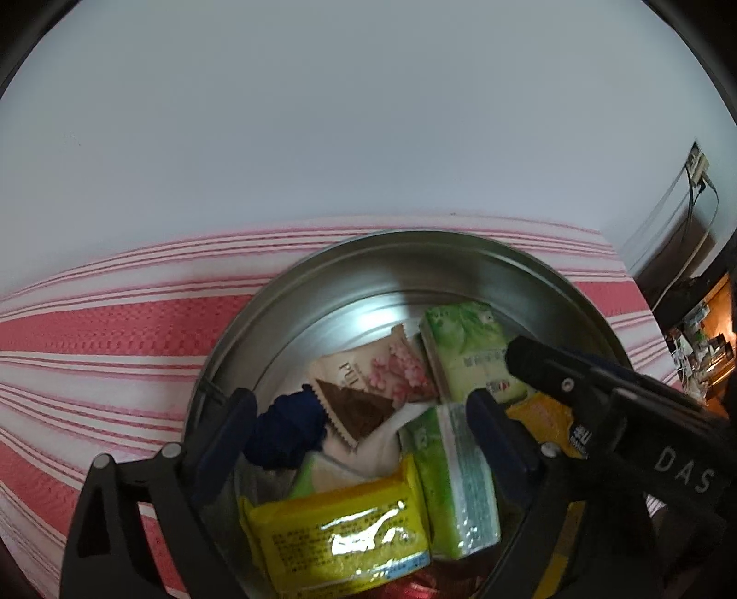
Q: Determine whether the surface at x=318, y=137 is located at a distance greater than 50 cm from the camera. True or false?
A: False.
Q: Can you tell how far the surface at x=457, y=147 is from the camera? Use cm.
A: I'd say 22.8 cm.
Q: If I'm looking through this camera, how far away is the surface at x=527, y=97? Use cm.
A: Roughly 17.5 cm from the viewpoint.
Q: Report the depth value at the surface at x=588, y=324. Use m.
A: I'd estimate 0.161 m.
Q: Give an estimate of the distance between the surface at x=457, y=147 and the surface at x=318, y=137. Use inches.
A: It comes to 5.1 in.
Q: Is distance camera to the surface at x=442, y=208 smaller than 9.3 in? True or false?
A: False.
